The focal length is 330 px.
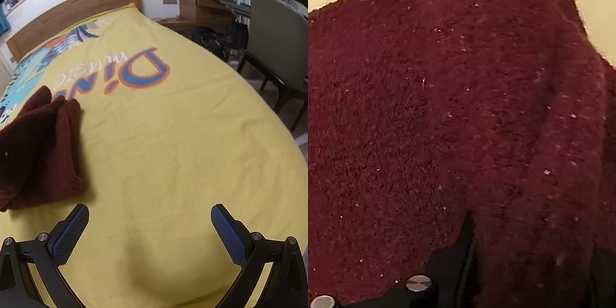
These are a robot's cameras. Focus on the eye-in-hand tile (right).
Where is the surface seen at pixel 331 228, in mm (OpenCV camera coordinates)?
(-58, 32, 134)

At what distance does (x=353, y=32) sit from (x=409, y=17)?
3.2 centimetres

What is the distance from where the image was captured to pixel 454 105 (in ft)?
0.437

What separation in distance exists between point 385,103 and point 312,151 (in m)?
0.042

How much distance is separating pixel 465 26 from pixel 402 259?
3.98 inches

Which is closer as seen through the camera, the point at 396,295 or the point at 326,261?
the point at 396,295

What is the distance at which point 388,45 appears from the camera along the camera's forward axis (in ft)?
0.498

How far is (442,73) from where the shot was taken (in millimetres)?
139

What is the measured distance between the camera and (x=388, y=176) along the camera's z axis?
0.447 feet

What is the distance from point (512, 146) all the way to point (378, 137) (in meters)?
0.060

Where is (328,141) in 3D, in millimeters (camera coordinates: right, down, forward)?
(-62, -5, 142)

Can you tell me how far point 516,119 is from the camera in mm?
118

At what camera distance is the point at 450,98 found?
13.5 cm

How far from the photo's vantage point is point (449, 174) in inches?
5.22

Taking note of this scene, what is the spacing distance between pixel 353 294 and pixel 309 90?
0.096 meters

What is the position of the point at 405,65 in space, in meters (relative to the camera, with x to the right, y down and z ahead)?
(-0.027, -0.040, 0.146)

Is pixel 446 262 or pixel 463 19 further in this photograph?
pixel 463 19

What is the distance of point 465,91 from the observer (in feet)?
0.431

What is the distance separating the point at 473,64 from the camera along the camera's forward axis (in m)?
0.132

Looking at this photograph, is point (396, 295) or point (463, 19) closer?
point (396, 295)
